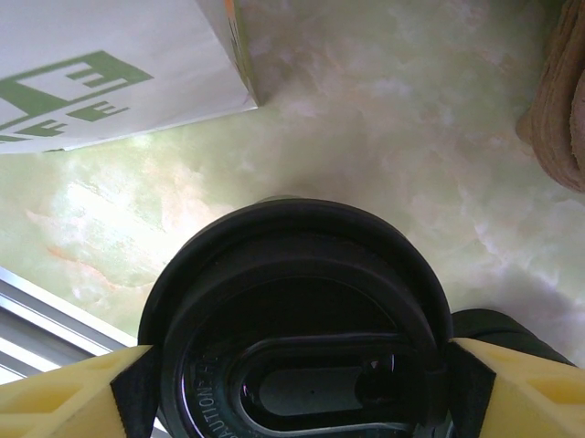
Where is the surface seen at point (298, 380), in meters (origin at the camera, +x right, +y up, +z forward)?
(0.001, -0.040, 0.088)

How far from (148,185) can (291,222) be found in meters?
0.133

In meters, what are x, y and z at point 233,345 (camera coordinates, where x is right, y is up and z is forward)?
(-0.015, -0.031, 0.086)

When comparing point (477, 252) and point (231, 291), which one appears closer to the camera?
point (231, 291)

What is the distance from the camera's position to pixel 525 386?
66 millimetres

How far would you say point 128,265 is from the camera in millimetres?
207

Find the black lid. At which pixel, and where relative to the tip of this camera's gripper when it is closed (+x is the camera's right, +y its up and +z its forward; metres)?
[292, 265], offset (-0.002, 0.026, -0.012)

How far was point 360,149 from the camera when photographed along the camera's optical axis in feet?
0.649

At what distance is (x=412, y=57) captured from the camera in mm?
188

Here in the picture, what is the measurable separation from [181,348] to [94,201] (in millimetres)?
148

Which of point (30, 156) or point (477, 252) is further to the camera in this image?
point (477, 252)

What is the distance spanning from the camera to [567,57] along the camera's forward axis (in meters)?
0.141

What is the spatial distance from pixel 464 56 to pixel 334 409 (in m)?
0.187

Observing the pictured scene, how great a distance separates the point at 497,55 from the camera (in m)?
0.190

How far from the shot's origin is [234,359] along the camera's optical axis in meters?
0.086

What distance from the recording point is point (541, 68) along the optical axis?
0.631 feet

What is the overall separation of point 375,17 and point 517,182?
0.124 meters

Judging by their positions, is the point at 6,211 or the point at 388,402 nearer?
the point at 388,402
